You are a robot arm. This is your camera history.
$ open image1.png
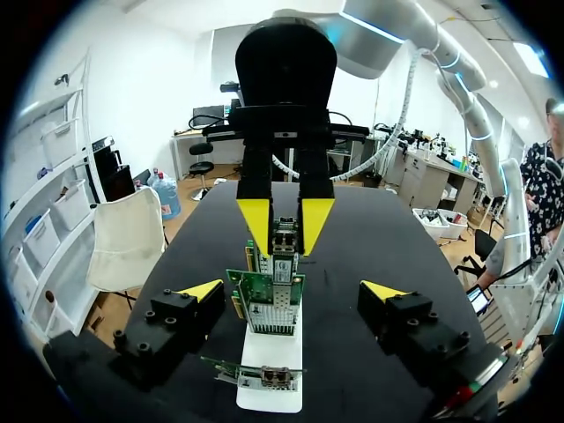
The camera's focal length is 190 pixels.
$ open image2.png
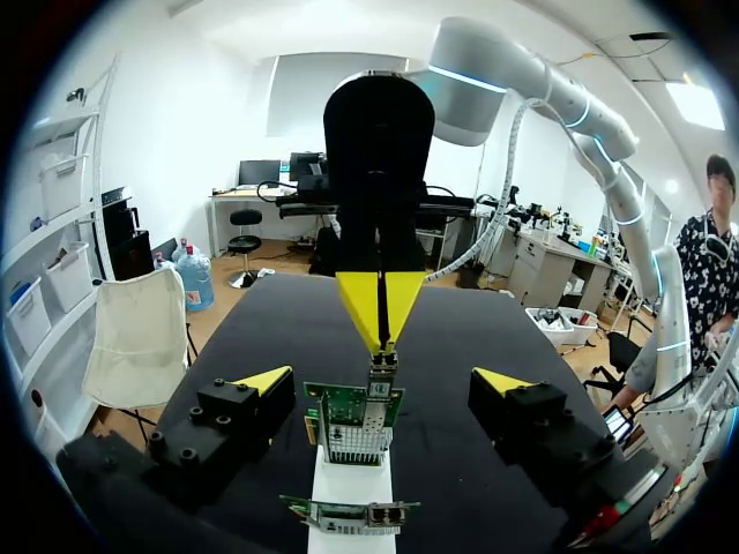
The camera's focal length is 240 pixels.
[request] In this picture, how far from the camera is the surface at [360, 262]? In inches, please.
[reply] 5.0 in
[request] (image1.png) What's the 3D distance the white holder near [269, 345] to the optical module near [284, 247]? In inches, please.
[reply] 7.4 in
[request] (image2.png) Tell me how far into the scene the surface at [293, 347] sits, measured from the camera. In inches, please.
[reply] 14.4 in
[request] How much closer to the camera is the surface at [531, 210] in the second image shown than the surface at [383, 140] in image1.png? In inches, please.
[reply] 15.9 in
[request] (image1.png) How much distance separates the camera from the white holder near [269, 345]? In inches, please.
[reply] 8.2 in
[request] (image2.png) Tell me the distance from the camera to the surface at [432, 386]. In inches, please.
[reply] 13.1 in
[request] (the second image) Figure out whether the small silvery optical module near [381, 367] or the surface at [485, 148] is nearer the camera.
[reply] The small silvery optical module near [381, 367]
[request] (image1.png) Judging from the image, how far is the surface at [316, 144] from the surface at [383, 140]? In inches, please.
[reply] 100.4 in
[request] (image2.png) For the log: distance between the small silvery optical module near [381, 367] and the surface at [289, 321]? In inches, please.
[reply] 13.7 in
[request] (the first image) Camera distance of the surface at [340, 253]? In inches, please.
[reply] 14.8 in
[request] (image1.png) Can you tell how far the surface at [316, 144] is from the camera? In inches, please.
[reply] 5.2 in
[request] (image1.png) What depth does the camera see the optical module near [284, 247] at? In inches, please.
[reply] 4.5 in
